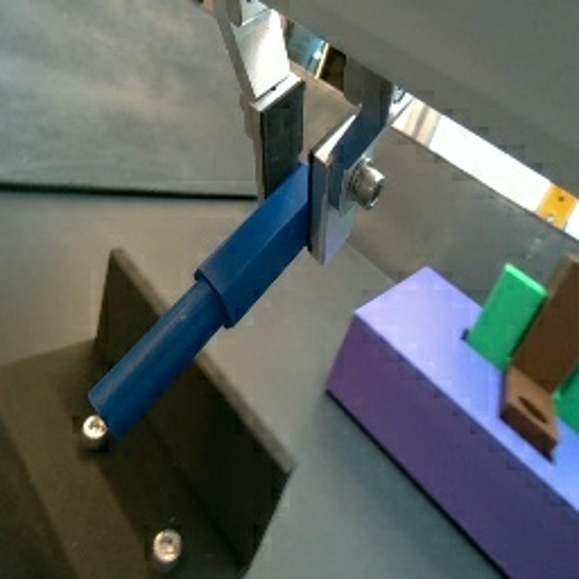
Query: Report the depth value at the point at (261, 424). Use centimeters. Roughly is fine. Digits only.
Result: 14
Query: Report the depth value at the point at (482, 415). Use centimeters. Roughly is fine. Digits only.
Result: 21
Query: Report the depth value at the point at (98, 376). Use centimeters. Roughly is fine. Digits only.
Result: 17
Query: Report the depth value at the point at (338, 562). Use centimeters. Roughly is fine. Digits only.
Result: 17
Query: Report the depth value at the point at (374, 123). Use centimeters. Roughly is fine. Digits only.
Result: 11
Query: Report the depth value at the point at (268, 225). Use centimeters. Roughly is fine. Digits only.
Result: 13
